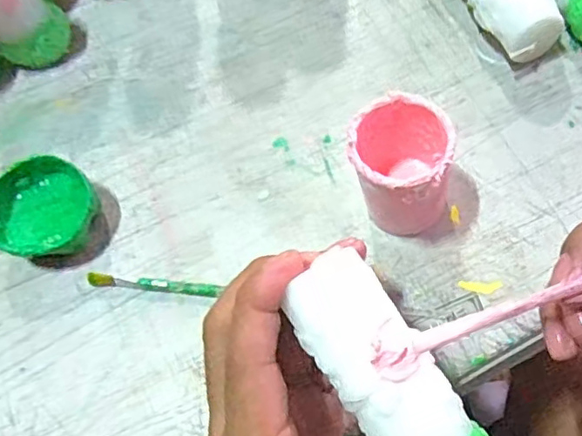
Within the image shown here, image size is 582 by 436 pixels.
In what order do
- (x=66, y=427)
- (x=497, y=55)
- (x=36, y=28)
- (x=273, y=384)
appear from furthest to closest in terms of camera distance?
(x=36, y=28) > (x=497, y=55) > (x=66, y=427) > (x=273, y=384)

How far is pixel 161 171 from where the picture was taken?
378mm

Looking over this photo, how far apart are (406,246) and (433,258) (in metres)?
0.016

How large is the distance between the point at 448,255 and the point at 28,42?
0.286m

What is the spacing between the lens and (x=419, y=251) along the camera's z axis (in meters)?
0.321

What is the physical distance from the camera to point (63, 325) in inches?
13.51

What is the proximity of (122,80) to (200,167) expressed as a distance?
87 mm

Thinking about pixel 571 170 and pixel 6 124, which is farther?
pixel 6 124

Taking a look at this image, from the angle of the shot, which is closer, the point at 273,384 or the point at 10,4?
the point at 273,384

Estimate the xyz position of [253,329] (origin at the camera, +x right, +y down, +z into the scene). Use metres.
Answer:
(-0.013, 0.040, 0.222)

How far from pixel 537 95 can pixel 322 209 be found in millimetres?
148

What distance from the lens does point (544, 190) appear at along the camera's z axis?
0.321 metres

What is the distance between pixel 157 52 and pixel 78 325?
0.604 feet

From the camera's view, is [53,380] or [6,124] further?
[6,124]

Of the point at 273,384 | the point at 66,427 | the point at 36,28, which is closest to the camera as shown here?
the point at 273,384

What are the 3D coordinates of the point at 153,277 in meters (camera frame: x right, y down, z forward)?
(-0.070, 0.032, 0.341)

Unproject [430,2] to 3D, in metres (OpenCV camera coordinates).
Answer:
(0.094, -0.144, 0.396)

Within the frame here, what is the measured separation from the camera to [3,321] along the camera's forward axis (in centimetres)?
35.2

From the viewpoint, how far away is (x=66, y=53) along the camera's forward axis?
43.0 centimetres

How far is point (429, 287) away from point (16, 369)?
217 millimetres

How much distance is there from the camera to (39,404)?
12.94 inches

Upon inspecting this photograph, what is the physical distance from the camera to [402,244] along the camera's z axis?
0.325 m

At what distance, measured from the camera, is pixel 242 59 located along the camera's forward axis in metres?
0.403
